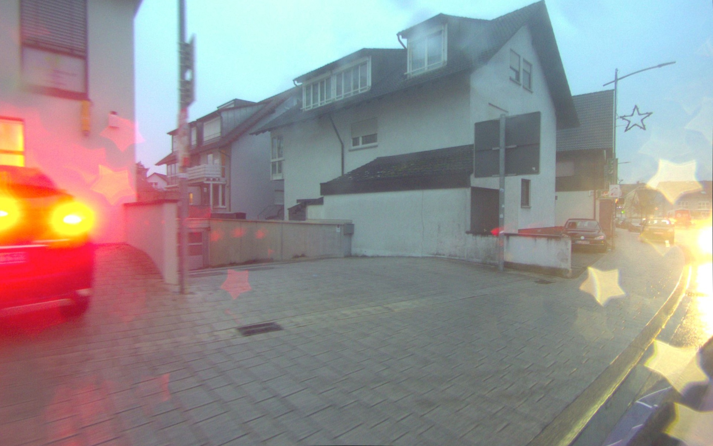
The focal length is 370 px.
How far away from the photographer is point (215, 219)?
21961 millimetres

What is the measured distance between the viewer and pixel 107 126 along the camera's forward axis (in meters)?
9.09

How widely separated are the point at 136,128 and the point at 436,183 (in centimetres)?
852

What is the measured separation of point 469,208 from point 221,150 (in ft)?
71.9

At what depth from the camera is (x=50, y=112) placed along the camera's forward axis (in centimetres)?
841

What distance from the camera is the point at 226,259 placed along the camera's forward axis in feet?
69.0

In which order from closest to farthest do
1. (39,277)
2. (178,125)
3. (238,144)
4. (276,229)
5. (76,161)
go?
(39,277) < (178,125) < (76,161) < (276,229) < (238,144)

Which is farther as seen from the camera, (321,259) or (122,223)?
(321,259)

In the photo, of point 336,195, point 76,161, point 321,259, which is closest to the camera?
point 76,161

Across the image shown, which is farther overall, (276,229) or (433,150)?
(276,229)

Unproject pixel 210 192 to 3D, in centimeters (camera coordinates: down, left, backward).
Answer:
(-183, 1035, -2701)

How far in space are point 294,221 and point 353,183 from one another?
145 inches

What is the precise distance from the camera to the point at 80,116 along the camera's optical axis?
874cm

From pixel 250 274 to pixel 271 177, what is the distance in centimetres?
1685

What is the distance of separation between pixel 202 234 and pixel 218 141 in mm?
8716

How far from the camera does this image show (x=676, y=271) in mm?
10882

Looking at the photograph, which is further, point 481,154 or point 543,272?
point 481,154

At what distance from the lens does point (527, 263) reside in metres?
9.73

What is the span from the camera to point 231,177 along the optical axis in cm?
2732

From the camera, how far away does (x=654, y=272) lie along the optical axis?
10230 mm

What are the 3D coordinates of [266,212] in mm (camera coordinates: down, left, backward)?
(-462, 6771, -29312)

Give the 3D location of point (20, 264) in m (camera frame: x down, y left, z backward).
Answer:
(0.42, 3.17, -3.53)

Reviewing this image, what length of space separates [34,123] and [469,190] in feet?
36.1
